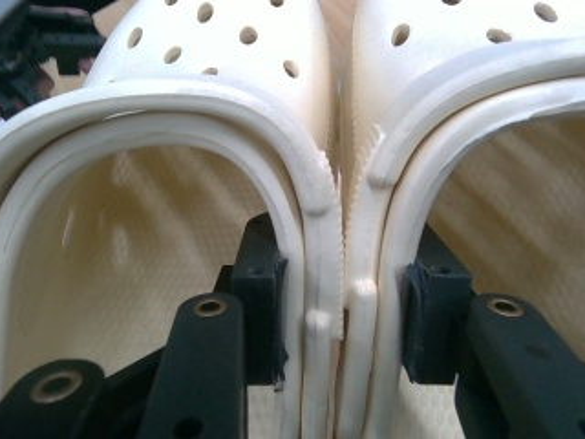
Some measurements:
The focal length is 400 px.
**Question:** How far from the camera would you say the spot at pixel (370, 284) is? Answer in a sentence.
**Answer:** Looking through the camera, the spot at pixel (370, 284) is about 8.4 cm away.

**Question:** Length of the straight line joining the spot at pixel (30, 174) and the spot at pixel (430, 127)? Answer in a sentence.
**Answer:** The spot at pixel (30, 174) and the spot at pixel (430, 127) are 8.6 cm apart.

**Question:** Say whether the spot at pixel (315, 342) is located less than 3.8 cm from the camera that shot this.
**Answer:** no

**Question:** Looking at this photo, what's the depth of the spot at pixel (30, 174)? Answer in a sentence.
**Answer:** The photo places the spot at pixel (30, 174) at a depth of 8.8 cm.

